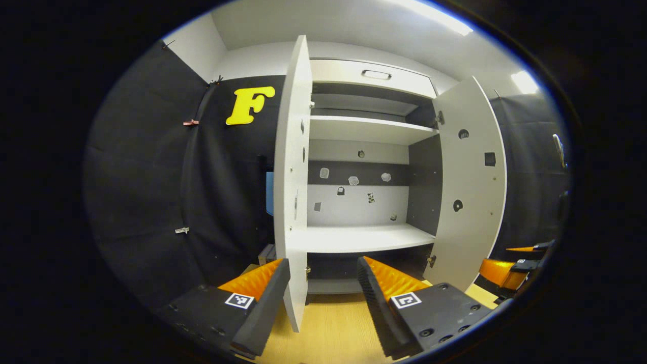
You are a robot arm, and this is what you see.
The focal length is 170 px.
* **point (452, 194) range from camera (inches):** 14
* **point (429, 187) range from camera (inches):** 20
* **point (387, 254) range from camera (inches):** 24
